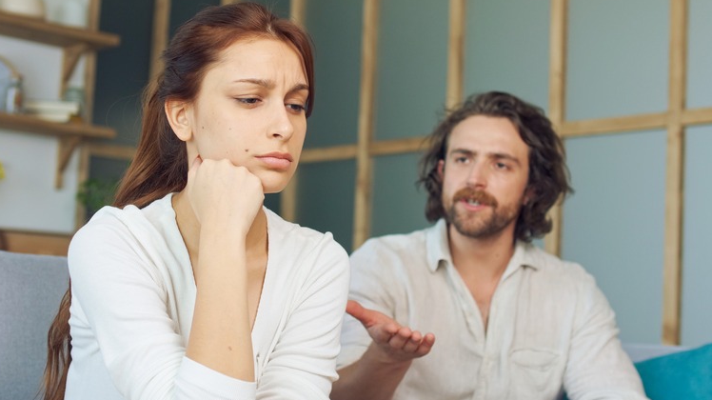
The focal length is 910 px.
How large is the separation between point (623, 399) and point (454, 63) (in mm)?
2640

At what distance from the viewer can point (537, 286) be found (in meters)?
2.32

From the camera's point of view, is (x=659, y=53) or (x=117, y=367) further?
(x=659, y=53)

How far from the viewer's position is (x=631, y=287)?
3.62 m

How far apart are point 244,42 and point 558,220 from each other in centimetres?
275

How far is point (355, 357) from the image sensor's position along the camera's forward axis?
2001 mm

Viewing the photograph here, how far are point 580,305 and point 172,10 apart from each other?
4165 millimetres

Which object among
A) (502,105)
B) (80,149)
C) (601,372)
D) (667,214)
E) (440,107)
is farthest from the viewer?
(80,149)

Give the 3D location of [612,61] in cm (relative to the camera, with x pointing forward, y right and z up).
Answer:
(378, 107, 58)

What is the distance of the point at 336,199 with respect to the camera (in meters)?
5.06

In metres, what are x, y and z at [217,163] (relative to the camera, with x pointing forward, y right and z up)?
(1.29, -0.20, 0.05)

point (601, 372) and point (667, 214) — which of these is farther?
point (667, 214)

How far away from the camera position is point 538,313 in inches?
89.5

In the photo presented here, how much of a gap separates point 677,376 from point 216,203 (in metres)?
1.25

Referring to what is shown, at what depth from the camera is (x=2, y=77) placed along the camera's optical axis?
4.99 metres

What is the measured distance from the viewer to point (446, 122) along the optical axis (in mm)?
2660

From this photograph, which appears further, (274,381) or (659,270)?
(659,270)

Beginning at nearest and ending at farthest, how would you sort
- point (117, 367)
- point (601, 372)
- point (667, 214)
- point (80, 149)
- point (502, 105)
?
point (117, 367) < point (601, 372) < point (502, 105) < point (667, 214) < point (80, 149)

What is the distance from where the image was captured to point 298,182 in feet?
17.6

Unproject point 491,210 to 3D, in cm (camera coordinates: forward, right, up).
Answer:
(239, 36, -3)

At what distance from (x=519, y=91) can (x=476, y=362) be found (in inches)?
85.3

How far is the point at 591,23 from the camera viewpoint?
389cm

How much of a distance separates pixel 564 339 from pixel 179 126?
122cm
